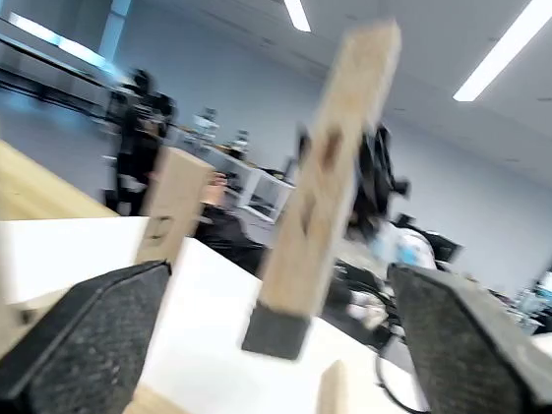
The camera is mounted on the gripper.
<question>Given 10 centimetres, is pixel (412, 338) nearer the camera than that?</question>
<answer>Yes</answer>
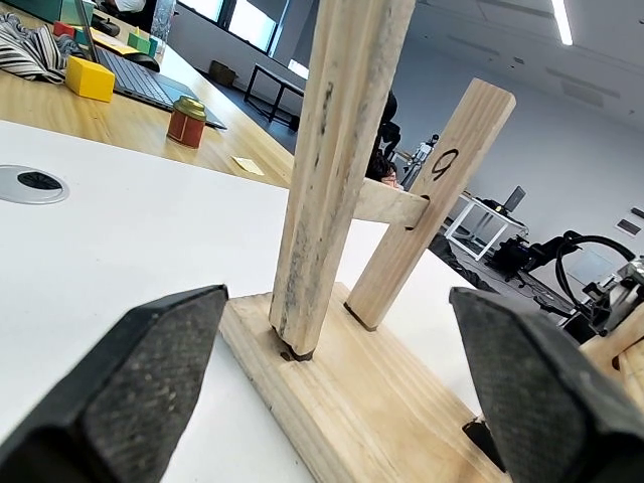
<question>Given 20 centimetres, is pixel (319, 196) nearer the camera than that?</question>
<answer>Yes</answer>
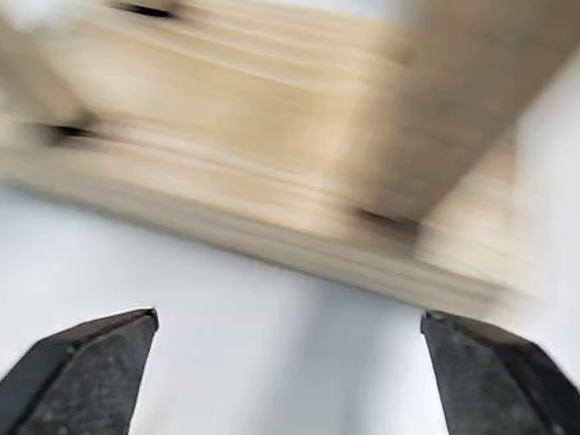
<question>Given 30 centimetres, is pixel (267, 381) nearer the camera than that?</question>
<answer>Yes</answer>
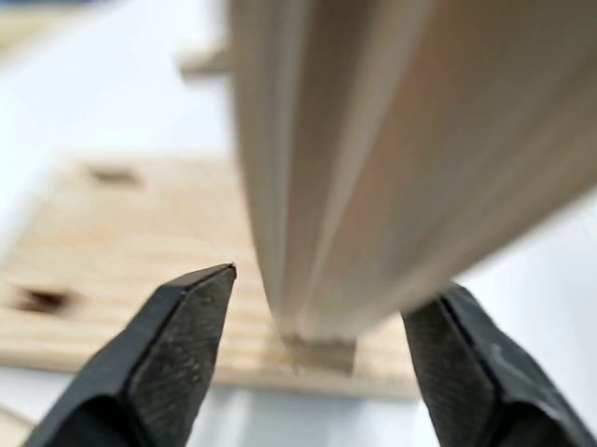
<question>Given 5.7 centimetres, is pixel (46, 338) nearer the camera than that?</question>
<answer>No</answer>
